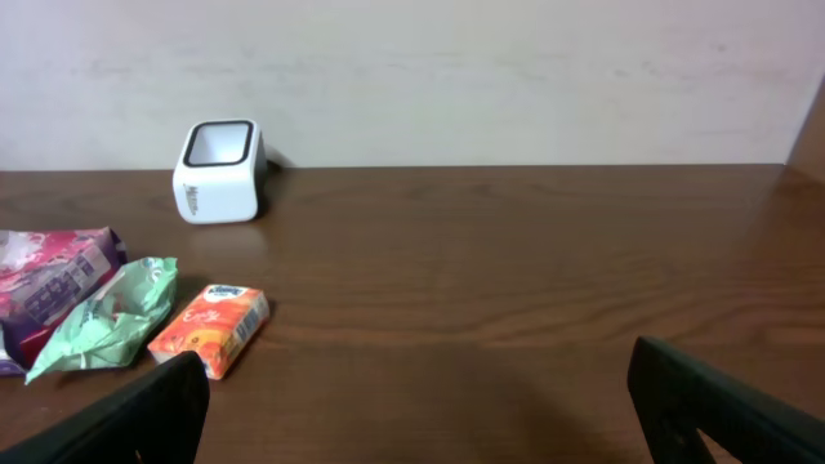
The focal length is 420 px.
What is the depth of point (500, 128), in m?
0.593
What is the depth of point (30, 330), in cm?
29.0
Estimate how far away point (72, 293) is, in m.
0.322
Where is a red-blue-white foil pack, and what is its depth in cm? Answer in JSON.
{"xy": [58, 263], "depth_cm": 32.0}
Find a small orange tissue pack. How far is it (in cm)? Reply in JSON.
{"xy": [210, 330], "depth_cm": 29.5}
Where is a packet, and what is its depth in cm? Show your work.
Pixel: (96, 342)
Endpoints: (80, 304), (137, 350)
Size in pixels = sqrt((137 - 80)^2 + (350 - 304)^2) = 73 px
Actual size: about 5.3 cm
Distance from the camera = focal length * actual size / size in pixels = 420 * 5.3 / 73 = 30.5 cm
